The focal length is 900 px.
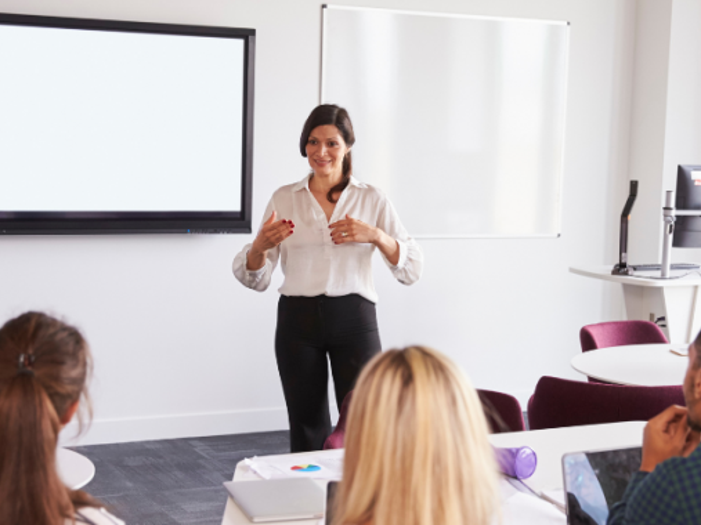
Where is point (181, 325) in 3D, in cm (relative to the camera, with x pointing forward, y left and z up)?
(459, 85, -32)

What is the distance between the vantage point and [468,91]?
4.89 meters

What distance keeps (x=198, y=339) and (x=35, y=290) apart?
817 mm

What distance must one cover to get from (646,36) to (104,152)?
10.1 feet

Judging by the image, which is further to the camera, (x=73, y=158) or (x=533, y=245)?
(x=533, y=245)

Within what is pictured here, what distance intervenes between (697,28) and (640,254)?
134 cm

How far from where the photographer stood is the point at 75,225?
430cm

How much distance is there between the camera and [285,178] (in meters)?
4.63

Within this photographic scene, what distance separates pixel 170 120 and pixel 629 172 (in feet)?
8.86

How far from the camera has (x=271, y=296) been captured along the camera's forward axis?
15.5 ft

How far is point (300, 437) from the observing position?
3173 millimetres

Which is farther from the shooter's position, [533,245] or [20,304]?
[533,245]

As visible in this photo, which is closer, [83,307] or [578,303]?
[83,307]

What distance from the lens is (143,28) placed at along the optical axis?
429 cm

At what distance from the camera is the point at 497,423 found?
8.35 ft

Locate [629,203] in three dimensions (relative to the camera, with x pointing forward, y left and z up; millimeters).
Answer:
(4141, -1308, 275)

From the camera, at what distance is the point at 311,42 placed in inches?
181

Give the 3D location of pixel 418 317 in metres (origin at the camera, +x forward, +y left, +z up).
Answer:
(4.97, -0.38, -0.30)

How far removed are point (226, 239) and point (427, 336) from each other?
1.26m

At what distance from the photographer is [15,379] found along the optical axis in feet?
4.38

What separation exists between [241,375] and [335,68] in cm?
167
